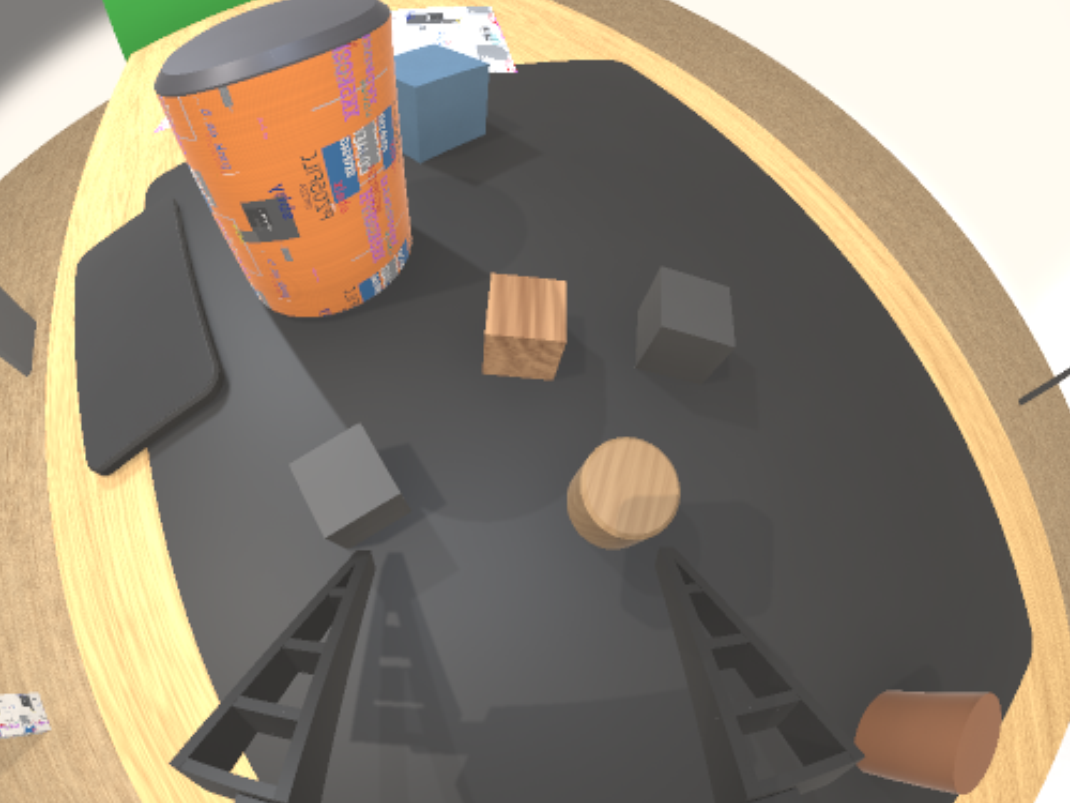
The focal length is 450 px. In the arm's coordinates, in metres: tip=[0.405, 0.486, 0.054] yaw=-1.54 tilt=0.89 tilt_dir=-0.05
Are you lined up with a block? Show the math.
Block: pixel (349, 489)
Spot straight below the gripper: (510, 567)
Gap right in the image ~ -0.047 m
Gap up in the image ~ 0.018 m
Image right, in the arm's axes = (cos(yaw), sin(yaw)) = (cos(-1.54), sin(-1.54)) = (0.031, -1.000)
Image up, in the arm's axes = (-sin(yaw), cos(yaw)) = (1.000, 0.031)
Move = gap right * image right + gap up * image up = -0.047 * (0.031, -1.000) + 0.018 * (1.000, 0.031) = (0.017, 0.048) m
Target = tip + move = (0.405, 0.486) + (0.017, 0.048) = (0.422, 0.534) m
Length of the move = sqrt(0.017**2 + 0.048**2) = 0.051 m
Lined up (within 0.02 m)? 0.051 >= 0.02, so no
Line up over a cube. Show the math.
Cube: pixel (439, 99)
Spot straight below the gripper: (510, 567)
Gap right in the image ~ -0.037 m
Gap up in the image ~ 0.210 m
Image right, in the arm's axes = (cos(yaw), sin(yaw)) = (cos(-1.54), sin(-1.54)) = (0.031, -1.000)
Image up, in the arm's axes = (-sin(yaw), cos(yaw)) = (1.000, 0.031)
Move = gap right * image right + gap up * image up = -0.037 * (0.031, -1.000) + 0.210 * (1.000, 0.031) = (0.209, 0.044) m
Target = tip + move = (0.405, 0.486) + (0.209, 0.044) = (0.614, 0.530) m
Length of the move = sqrt(0.209**2 + 0.044**2) = 0.214 m
Lined up already (within 0.02 m)? 0.214 >= 0.02, so no
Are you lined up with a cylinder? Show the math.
Cylinder: pixel (623, 493)
Spot straight below the gripper: (510, 567)
Gap right in the image ~ 0.031 m
Gap up in the image ~ 0.019 m
Image right, in the arm's axes = (cos(yaw), sin(yaw)) = (cos(-1.54), sin(-1.54)) = (0.031, -1.000)
Image up, in the arm's axes = (-sin(yaw), cos(yaw)) = (1.000, 0.031)
Move = gap right * image right + gap up * image up = 0.031 * (0.031, -1.000) + 0.019 * (1.000, 0.031) = (0.020, -0.030) m
Target = tip + move = (0.405, 0.486) + (0.020, -0.030) = (0.425, 0.456) m
Length of the move = sqrt(0.020**2 + (-0.030)**2) = 0.036 m
Lined up (within 0.02 m)? 0.036 >= 0.02, so no
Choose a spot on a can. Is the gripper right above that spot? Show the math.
Can: pixel (298, 146)
Spot straight below the gripper: (510, 567)
Gap right in the image ~ -0.063 m
Gap up in the image ~ 0.095 m
Image right, in the arm's axes = (cos(yaw), sin(yaw)) = (cos(-1.54), sin(-1.54)) = (0.031, -1.000)
Image up, in the arm's axes = (-sin(yaw), cos(yaw)) = (1.000, 0.031)
Move = gap right * image right + gap up * image up = -0.063 * (0.031, -1.000) + 0.095 * (1.000, 0.031) = (0.093, 0.066) m
Target = tip + move = (0.405, 0.486) + (0.093, 0.066) = (0.498, 0.552) m
Length of the move = sqrt(0.093**2 + 0.066**2) = 0.114 m
Lined up (within 0.02 m)? 0.114 >= 0.02, so no
